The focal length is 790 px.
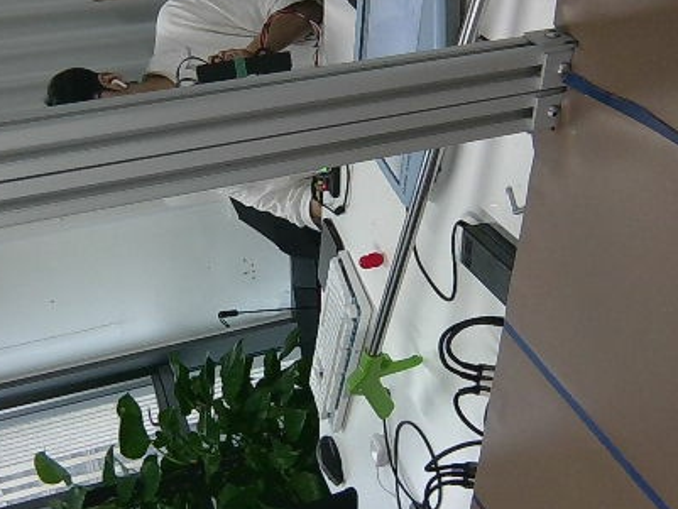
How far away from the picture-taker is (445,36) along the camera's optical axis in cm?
81.5

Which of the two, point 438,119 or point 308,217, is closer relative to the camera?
point 438,119

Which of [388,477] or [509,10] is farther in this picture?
[388,477]

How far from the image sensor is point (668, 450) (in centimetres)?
54.8

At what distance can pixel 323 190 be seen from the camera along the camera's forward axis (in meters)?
1.334

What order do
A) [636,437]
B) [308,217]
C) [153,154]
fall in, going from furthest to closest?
[308,217], [636,437], [153,154]

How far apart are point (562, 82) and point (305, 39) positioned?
2.663ft

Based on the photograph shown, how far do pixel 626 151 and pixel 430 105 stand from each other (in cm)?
13.0

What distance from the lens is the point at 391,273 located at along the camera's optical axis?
3.126 ft

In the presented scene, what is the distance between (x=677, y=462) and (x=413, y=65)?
317 mm

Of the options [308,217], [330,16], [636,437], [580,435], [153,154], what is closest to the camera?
[153,154]

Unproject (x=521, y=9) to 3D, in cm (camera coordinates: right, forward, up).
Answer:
(16.5, 73.5, 22.3)

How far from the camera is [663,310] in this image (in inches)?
20.71

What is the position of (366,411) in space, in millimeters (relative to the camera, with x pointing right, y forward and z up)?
(48, 1413, -282)

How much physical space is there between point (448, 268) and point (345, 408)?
0.607 m

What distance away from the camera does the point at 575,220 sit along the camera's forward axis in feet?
1.947

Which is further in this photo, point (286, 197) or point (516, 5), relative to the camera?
point (286, 197)

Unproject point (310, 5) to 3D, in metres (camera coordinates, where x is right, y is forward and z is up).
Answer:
(-0.049, 1.337, 0.420)

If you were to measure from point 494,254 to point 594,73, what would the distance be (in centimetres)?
30.3

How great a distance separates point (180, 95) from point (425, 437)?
810 millimetres

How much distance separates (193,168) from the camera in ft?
1.602

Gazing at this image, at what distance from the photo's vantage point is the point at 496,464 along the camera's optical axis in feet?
2.607

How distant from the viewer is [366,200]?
119.9cm
